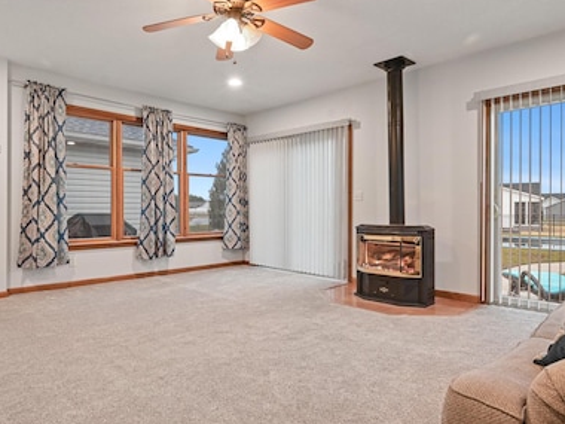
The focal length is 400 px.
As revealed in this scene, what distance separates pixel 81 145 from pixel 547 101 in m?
5.20

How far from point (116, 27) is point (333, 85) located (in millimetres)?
2813

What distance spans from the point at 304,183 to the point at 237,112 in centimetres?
176

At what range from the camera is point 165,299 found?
4.13m

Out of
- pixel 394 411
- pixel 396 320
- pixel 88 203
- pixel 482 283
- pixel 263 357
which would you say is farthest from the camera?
pixel 88 203

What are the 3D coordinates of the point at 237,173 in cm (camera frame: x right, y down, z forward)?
(-77, -64, 655)

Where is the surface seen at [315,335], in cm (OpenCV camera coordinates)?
(24, 93, 307)

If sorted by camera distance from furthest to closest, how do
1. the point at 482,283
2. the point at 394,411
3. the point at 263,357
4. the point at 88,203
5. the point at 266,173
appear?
the point at 266,173, the point at 88,203, the point at 482,283, the point at 263,357, the point at 394,411

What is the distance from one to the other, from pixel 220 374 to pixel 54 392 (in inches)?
34.6

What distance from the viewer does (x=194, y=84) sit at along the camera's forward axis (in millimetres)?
5086

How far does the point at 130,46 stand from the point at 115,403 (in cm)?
330

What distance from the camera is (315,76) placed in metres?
4.92

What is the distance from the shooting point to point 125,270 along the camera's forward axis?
530 cm

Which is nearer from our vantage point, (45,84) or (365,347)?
(365,347)

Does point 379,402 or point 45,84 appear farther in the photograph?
point 45,84

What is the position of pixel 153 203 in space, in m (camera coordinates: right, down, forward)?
(-1.79, -0.13, 5.40)

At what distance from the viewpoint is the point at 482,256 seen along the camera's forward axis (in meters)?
4.25

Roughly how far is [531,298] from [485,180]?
3.93 ft

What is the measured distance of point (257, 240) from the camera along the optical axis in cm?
662

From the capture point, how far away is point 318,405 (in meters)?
1.97

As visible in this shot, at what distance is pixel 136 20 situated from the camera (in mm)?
3324

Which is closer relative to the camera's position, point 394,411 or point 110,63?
point 394,411

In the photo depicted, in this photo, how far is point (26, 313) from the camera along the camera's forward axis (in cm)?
353
